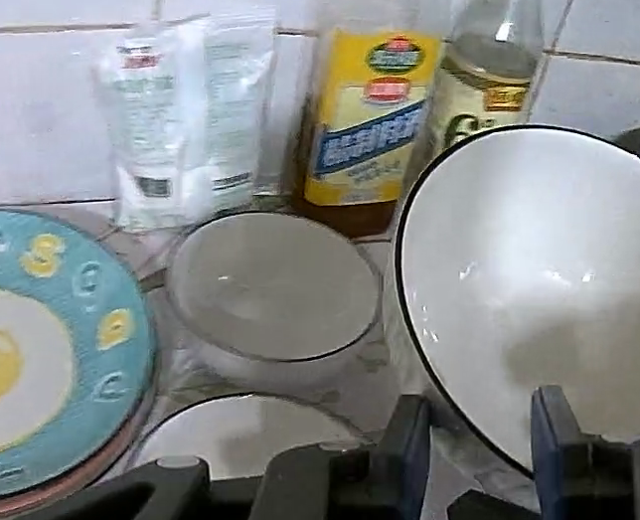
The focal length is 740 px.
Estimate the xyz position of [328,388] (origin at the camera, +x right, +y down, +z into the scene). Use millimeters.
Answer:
(4, 74, 428)

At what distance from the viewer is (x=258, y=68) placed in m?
0.472

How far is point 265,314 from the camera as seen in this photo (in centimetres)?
40.4

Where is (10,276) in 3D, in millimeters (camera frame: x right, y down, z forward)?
(-187, 11, 420)

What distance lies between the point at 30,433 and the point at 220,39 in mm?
260

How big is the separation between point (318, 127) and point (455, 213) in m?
0.287

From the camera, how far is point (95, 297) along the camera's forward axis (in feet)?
1.347

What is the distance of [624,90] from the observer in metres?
0.595

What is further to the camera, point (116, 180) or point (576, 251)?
point (116, 180)

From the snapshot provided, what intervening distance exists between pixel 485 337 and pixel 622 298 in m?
0.048

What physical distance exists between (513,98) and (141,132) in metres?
0.250

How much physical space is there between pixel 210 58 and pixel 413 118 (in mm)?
141

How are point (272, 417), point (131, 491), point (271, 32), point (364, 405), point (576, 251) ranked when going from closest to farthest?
point (131, 491), point (576, 251), point (272, 417), point (364, 405), point (271, 32)

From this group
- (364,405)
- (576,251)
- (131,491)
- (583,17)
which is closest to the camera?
(131,491)

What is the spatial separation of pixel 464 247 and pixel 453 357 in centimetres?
3.3

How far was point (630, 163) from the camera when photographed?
219mm

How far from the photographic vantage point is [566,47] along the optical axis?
550mm

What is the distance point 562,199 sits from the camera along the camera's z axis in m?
0.219

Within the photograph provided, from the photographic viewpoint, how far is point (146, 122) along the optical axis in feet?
1.489

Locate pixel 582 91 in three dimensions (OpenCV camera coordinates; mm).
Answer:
(217, -142, 585)

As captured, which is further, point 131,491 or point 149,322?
point 149,322

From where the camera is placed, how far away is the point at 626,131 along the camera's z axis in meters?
0.628

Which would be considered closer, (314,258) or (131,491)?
(131,491)
